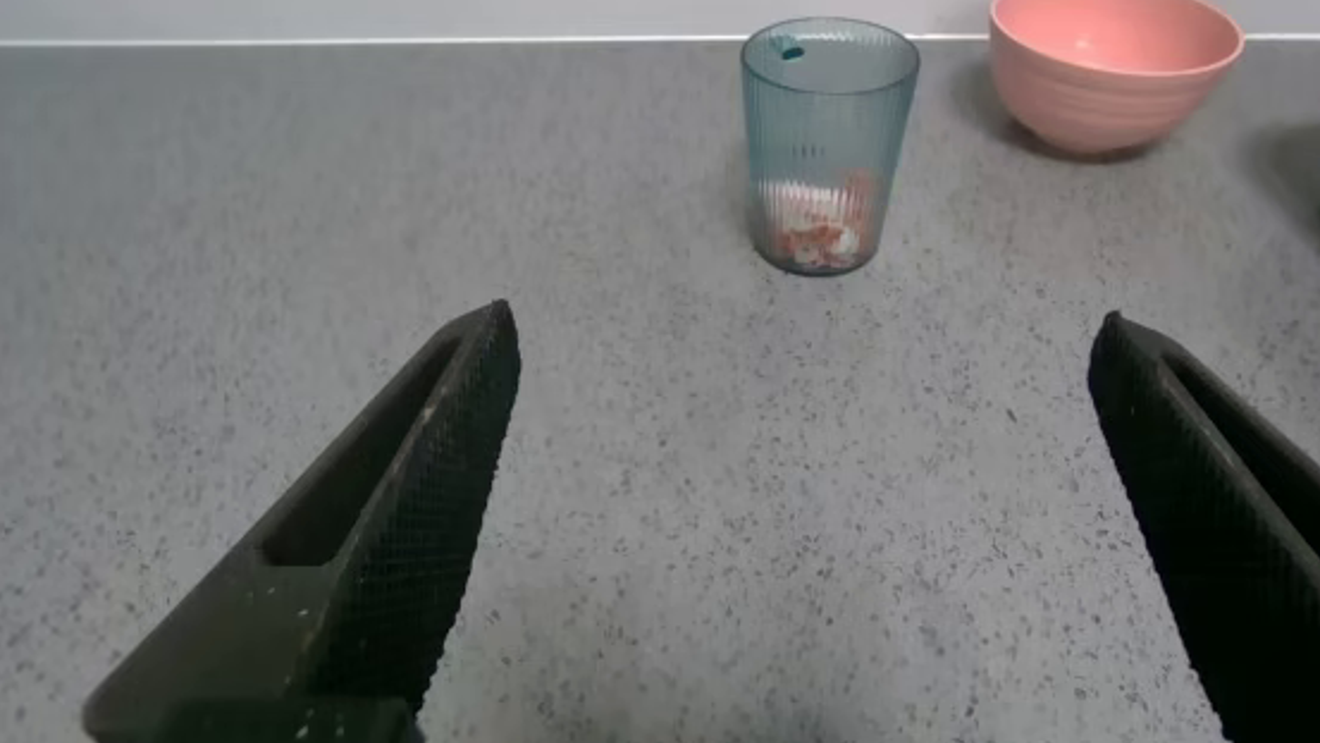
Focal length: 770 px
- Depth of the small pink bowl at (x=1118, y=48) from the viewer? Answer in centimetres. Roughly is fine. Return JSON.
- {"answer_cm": 53}
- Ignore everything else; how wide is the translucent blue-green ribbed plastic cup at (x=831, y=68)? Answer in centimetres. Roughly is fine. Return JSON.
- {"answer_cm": 7}
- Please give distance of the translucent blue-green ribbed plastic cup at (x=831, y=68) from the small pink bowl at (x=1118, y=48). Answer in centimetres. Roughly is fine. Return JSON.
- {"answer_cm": 25}
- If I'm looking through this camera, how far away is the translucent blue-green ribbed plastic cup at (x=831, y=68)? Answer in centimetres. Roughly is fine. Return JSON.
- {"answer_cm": 41}
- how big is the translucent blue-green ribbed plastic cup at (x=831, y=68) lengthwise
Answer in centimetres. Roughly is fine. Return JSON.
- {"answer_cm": 13}
